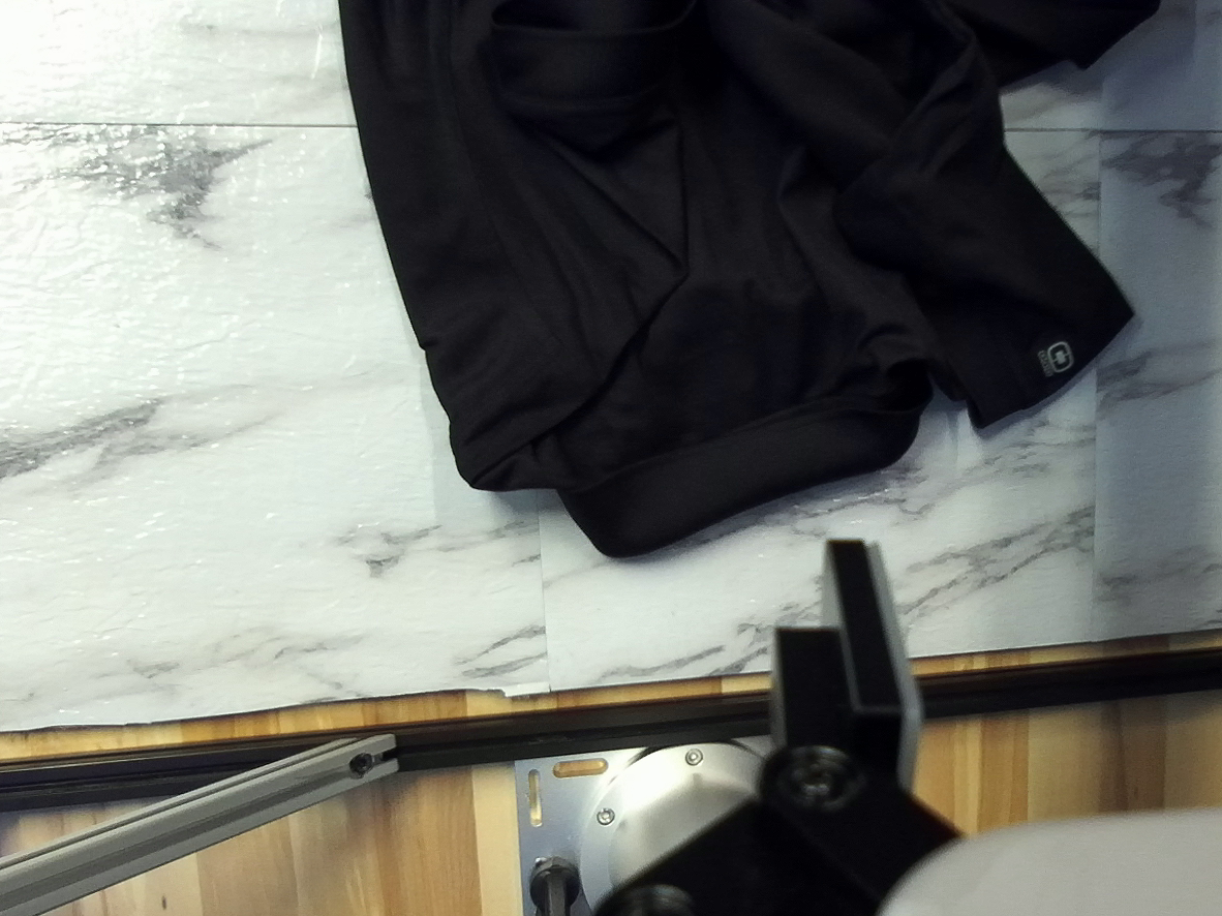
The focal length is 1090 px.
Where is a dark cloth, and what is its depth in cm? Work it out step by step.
Location: (728, 242)
Opposite edges: (406, 304), (997, 113)
Size in the image = sqrt((997 - 406)^2 + (304 - 113)^2) = 621 px
Real size: about 29.5 cm
Distance from the camera = focal length * real size / size in the image = 1090 * 29.5 / 621 = 51.8 cm
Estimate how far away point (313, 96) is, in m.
0.49
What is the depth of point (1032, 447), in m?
0.59
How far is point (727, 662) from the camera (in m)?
0.58
